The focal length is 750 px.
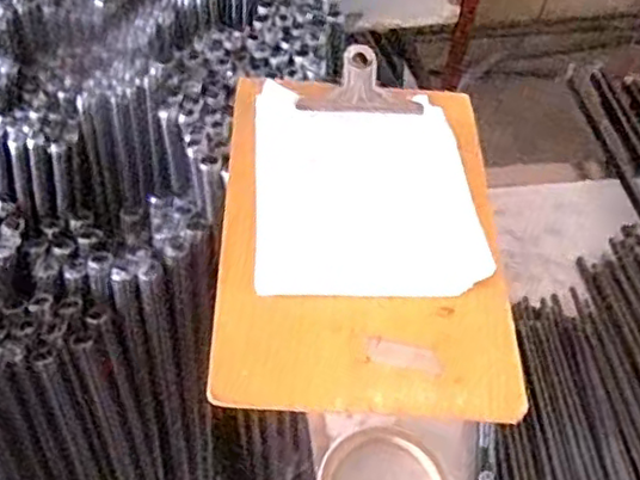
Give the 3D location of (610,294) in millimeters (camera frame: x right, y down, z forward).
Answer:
(247, 46, 649)

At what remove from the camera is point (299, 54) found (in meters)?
0.760

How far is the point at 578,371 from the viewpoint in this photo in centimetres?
59.3

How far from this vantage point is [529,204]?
709 mm

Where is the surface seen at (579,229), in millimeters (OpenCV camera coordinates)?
(234, -9, 687)

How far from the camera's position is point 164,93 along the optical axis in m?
0.723

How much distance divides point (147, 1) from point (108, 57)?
0.081 metres

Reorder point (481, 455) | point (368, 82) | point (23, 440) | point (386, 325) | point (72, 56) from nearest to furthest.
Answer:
1. point (386, 325)
2. point (481, 455)
3. point (368, 82)
4. point (23, 440)
5. point (72, 56)

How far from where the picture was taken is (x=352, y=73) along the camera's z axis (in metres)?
0.607

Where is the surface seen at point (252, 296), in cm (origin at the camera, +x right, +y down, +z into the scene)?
(-4.4, 3.7, 48.6)

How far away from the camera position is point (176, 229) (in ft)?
2.338

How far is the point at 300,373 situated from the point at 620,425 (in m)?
0.266

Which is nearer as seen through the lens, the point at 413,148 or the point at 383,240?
the point at 383,240

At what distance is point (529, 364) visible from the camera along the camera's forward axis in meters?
0.594

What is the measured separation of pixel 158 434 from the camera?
30.36 inches

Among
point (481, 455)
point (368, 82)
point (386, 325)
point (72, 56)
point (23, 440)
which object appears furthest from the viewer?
point (72, 56)

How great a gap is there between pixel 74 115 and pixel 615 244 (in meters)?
0.520

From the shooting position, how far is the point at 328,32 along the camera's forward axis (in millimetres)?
777

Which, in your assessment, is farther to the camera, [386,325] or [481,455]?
[481,455]

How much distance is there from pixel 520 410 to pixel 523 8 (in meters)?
1.899

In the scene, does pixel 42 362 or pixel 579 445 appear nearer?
pixel 579 445

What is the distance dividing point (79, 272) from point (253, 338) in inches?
12.06

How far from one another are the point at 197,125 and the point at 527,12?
1.681 metres
